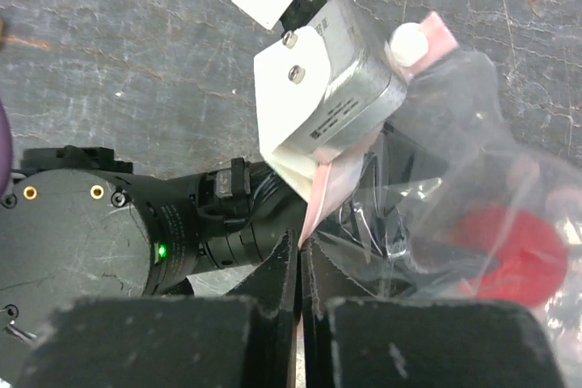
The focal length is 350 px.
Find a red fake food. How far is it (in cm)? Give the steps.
Location: (525, 280)
Edges: (464, 247), (566, 266)
Apparent span = √((566 - 464)² + (266 - 247)²) = 104 px
Real span ≈ 8.4 cm
Distance from the camera = focal length · real span / apparent span = 350 · 8.4 / 104 = 28.3 cm
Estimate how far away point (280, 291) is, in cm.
8.2
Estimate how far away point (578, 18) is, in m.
0.28
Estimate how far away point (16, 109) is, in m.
0.32
